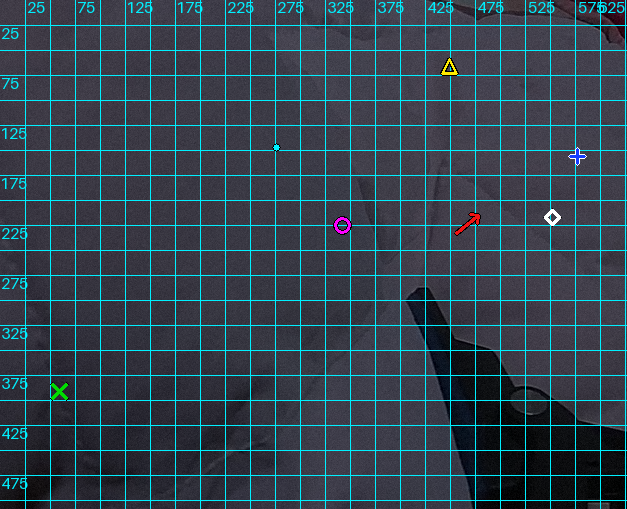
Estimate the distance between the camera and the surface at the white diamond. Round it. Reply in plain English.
The z-distance from the camera to the surface at the white diamond is 13 cm.
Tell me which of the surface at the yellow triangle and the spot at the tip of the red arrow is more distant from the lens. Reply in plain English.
For the surface at the yellow triangle versus the spot at the tip of the red arrow, the deeper object is the surface at the yellow triangle.
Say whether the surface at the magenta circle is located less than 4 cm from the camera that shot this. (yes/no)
No
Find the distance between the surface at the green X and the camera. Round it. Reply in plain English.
The surface at the green X lies at roughly 5 cm from the camera.
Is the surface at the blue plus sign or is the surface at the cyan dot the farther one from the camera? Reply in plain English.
Of the pair the surface at the blue plus sign and the surface at the cyan dot, the one farther out is the surface at the blue plus sign.
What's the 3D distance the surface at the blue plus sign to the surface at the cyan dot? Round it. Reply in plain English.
The estimated distance from the surface at the cyan dot to the surface at the blue plus sign is 11 cm.
